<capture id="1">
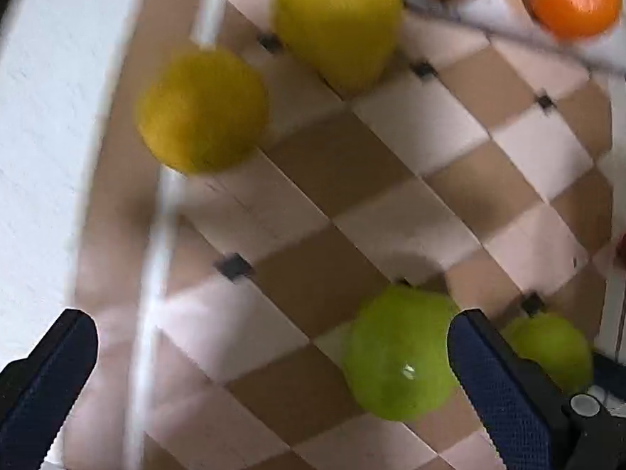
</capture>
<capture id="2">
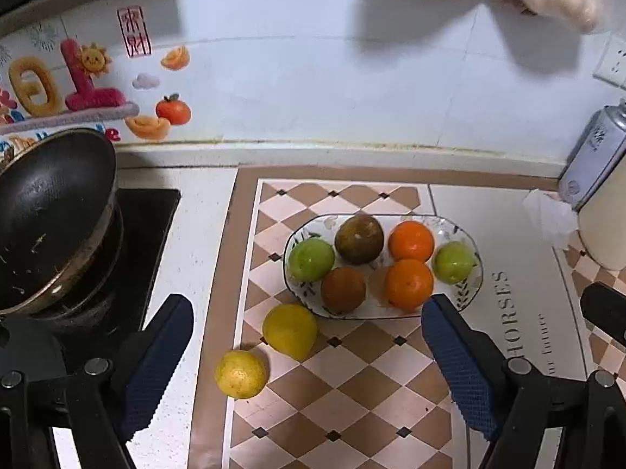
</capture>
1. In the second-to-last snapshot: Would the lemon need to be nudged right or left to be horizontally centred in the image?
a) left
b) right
b
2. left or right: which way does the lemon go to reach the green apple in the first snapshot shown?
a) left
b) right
b
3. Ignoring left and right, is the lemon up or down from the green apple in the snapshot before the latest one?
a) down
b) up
b
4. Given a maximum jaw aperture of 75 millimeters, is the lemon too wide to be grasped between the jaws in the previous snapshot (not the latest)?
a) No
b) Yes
a
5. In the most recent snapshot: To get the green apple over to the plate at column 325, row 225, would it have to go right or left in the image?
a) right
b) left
b
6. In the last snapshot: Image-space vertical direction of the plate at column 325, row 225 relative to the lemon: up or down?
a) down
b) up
b
